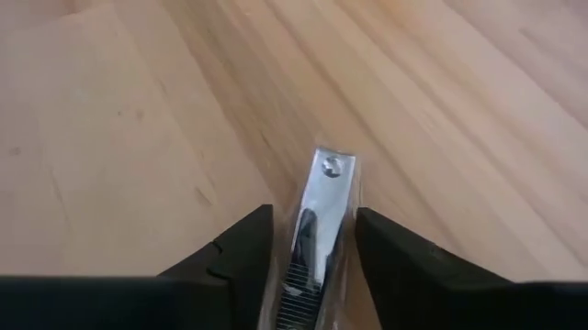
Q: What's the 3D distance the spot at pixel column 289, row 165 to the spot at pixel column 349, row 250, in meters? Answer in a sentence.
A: A string stretched from the spot at pixel column 289, row 165 to the spot at pixel column 349, row 250 would measure 0.039 m.
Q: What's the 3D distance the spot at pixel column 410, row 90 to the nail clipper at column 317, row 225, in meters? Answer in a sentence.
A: A string stretched from the spot at pixel column 410, row 90 to the nail clipper at column 317, row 225 would measure 0.082 m.
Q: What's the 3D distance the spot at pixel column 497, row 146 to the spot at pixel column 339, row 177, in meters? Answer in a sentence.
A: A string stretched from the spot at pixel column 497, row 146 to the spot at pixel column 339, row 177 would measure 0.079 m.
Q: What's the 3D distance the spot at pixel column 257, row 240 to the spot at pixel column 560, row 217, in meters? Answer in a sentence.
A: A string stretched from the spot at pixel column 257, row 240 to the spot at pixel column 560, row 217 would measure 0.125 m.
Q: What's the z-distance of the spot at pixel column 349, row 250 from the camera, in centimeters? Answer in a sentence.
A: The estimated depth of the spot at pixel column 349, row 250 from the camera is 10.8 cm.
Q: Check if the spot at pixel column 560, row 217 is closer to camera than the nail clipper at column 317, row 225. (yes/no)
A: No
